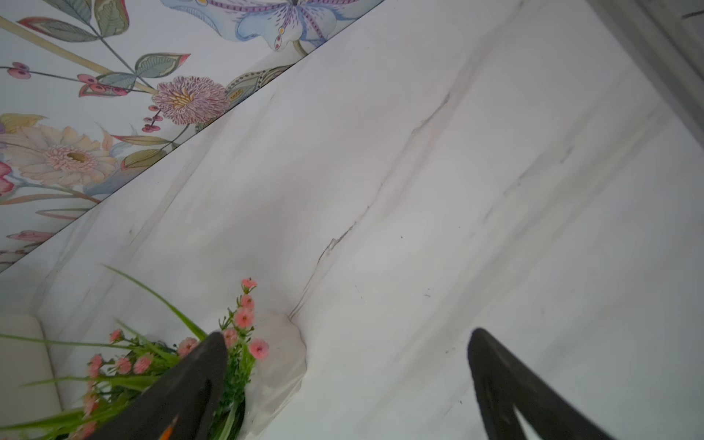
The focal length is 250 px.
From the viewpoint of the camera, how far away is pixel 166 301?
1.072 ft

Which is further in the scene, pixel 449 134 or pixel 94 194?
pixel 94 194

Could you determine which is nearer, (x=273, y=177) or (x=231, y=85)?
(x=273, y=177)

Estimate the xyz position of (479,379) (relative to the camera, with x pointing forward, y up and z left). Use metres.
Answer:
(0.087, -0.056, -0.048)

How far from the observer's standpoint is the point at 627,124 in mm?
190

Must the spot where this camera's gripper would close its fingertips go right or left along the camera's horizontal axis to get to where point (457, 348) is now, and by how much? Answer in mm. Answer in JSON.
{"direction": "right", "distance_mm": 97}

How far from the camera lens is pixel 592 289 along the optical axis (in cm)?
18.5

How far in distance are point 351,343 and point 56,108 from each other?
39.7cm

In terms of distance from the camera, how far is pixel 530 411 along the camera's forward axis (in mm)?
62

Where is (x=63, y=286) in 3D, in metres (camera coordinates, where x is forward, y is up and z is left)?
(0.413, -0.119, 0.472)

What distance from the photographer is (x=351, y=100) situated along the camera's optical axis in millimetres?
274

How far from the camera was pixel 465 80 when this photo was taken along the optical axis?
0.773ft

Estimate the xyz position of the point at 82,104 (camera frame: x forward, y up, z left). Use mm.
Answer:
(277, 112, 295)

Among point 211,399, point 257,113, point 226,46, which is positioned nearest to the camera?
point 211,399

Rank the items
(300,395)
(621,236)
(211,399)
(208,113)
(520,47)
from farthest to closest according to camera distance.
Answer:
(208,113) → (300,395) → (520,47) → (621,236) → (211,399)

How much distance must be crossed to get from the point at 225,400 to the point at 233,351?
0.034 meters

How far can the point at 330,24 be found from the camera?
296mm

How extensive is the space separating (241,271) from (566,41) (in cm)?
38.5

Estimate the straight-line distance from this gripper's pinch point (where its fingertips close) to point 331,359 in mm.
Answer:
175

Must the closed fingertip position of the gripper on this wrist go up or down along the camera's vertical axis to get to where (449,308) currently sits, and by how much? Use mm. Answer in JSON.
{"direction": "down", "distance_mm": 29}

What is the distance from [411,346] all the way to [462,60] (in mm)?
257

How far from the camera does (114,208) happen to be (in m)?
0.393

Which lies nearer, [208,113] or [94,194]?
[208,113]

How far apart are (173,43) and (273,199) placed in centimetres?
18.1

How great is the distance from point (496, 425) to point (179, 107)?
408 mm

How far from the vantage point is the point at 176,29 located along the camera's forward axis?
0.246 meters

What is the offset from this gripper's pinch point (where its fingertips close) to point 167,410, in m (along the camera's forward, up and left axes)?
(-0.026, -0.002, 0.051)
